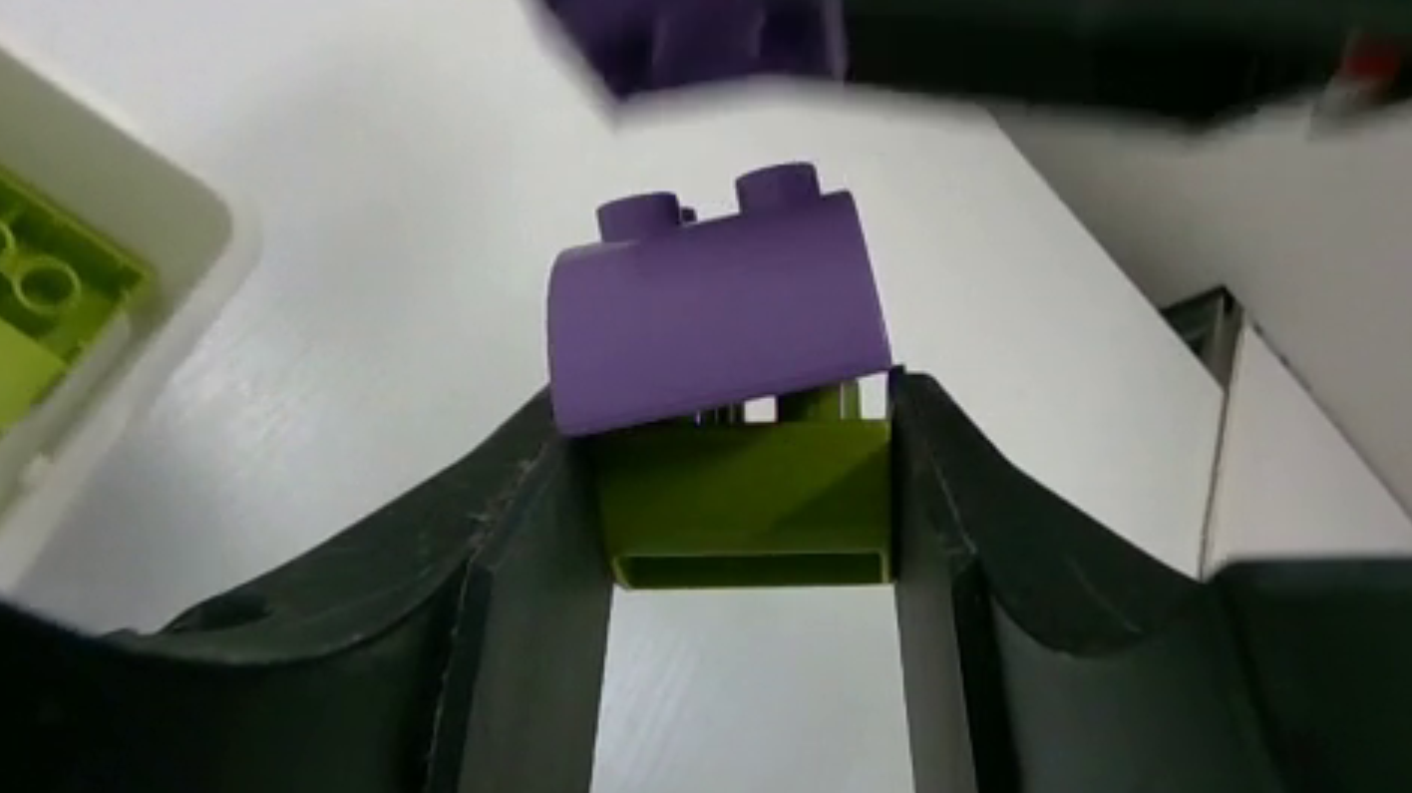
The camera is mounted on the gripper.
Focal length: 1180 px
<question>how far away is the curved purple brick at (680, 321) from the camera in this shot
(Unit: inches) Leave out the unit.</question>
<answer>4.5</answer>
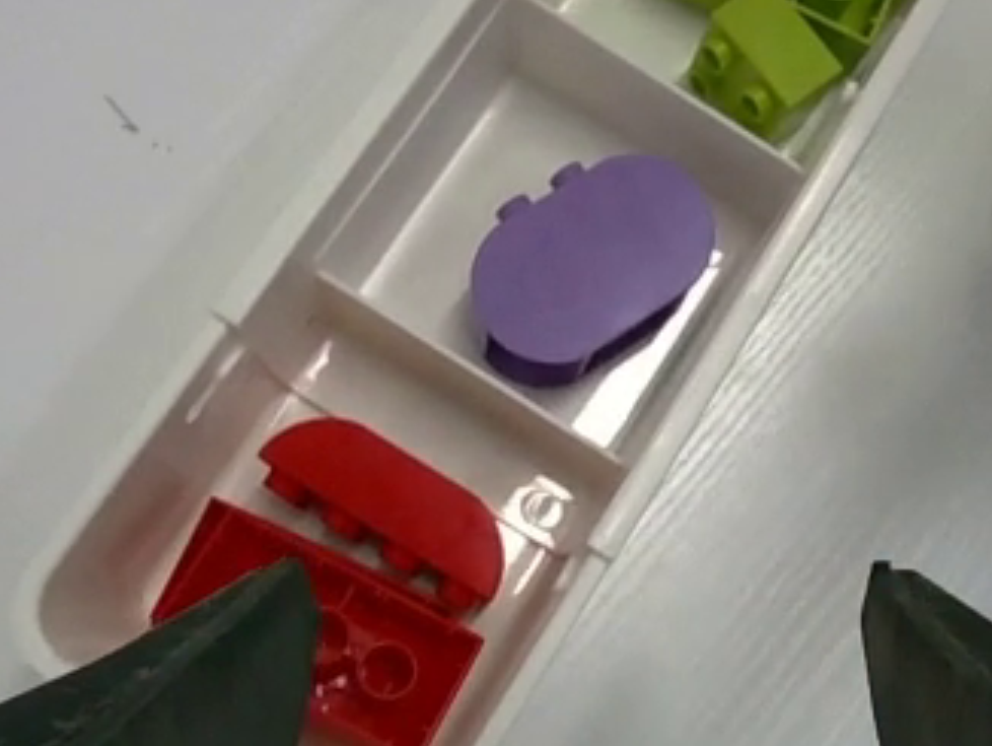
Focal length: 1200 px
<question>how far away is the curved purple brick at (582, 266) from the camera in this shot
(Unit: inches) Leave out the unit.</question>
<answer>11.3</answer>
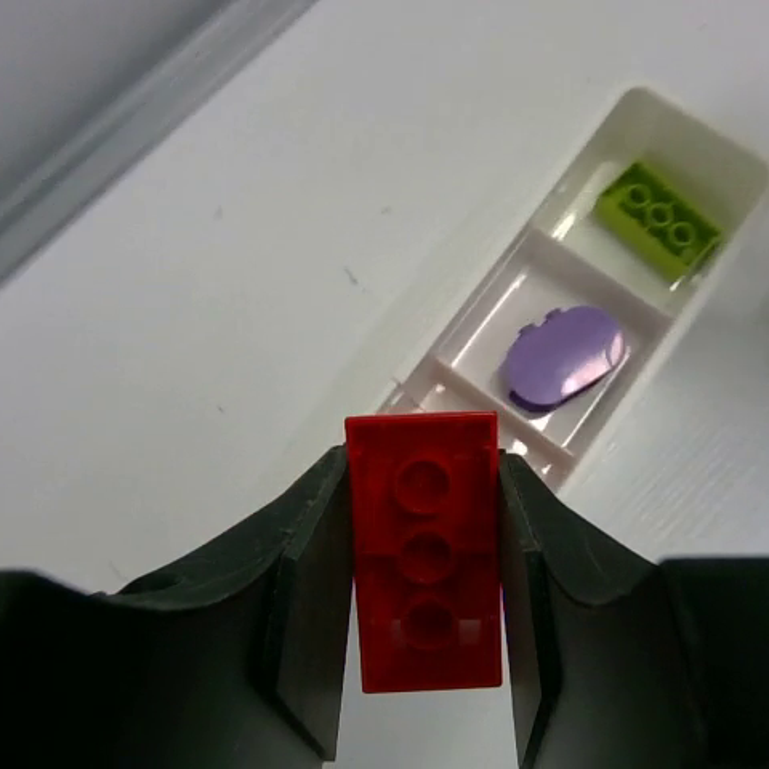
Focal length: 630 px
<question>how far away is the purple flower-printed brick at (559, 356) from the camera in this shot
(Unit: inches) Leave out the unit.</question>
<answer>12.5</answer>
